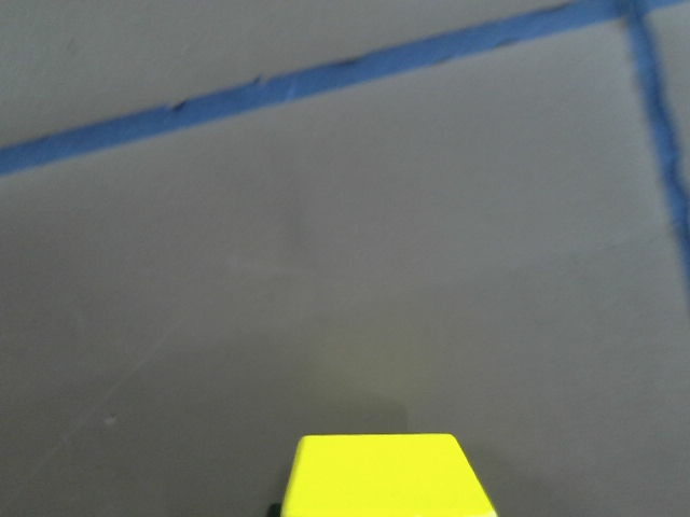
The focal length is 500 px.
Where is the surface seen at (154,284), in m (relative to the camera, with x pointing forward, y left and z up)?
(0.172, 0.065, -0.008)

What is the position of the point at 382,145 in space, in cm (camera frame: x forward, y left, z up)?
(17.1, -1.2, 3.9)

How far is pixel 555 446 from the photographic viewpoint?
0.170 meters

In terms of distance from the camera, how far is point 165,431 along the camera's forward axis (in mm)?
171

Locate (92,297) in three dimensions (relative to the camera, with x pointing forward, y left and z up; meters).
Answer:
(0.172, 0.087, -0.013)

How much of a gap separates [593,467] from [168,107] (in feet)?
0.624

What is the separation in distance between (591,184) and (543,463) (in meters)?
0.096

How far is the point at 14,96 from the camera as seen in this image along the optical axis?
0.173 m

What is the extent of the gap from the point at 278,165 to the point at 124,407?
99 millimetres

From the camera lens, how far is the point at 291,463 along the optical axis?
0.170 meters

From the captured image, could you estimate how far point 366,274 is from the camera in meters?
0.171

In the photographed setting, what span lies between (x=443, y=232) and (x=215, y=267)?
0.258 feet

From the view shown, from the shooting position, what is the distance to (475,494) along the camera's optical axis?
0.384 feet

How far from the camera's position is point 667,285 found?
0.170 metres

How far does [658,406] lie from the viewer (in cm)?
17.0

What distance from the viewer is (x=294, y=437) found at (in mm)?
170

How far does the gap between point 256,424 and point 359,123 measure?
10.9 centimetres

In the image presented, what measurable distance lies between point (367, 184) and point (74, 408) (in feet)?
0.415
